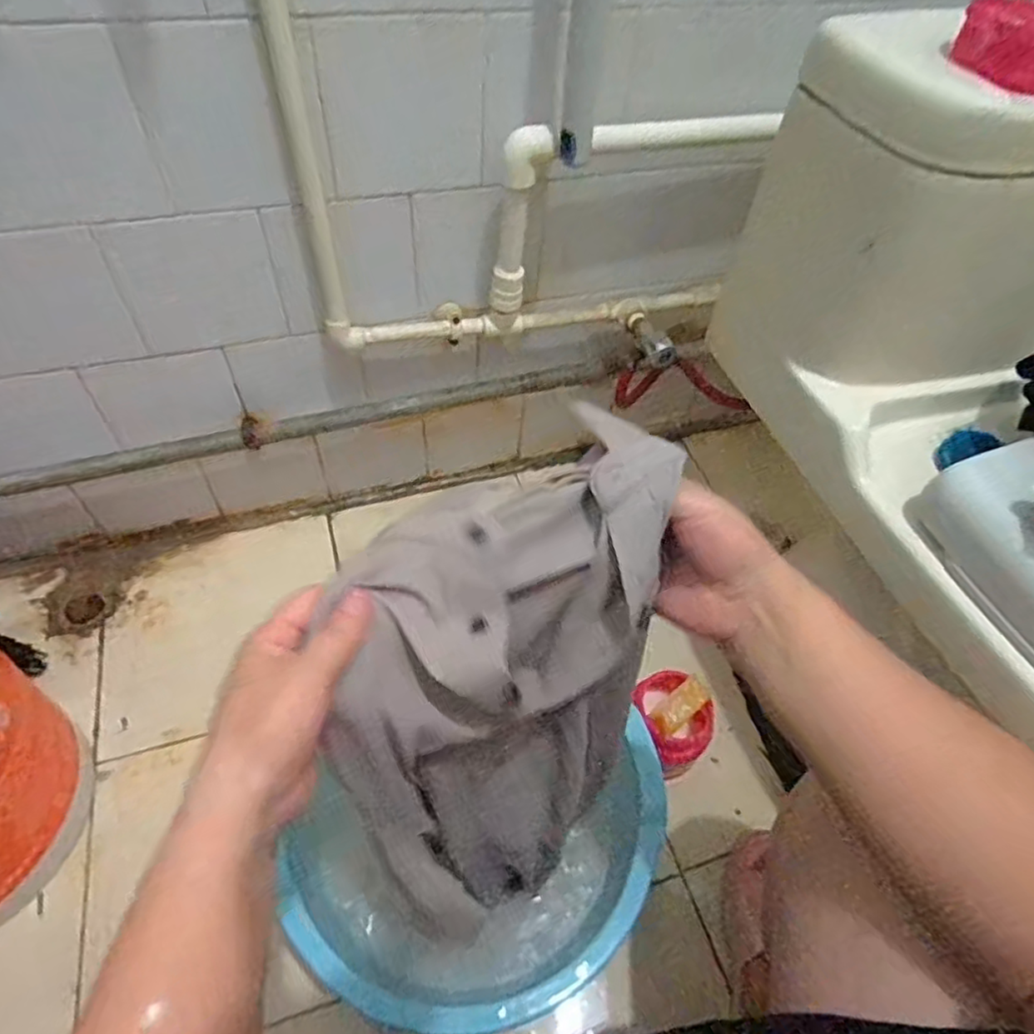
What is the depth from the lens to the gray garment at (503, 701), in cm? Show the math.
Edge pixels: (578, 400), (452, 938)
Actual span across the line of sight ≈ 34.5 cm
Apparent span = √((578 − 452)² + (938 − 400)²) = 553 px
Focal length ≈ 640 px
Depth = focal length × actual span ÷ apparent span = 640 × 34.5 ÷ 553 = 39.9 cm
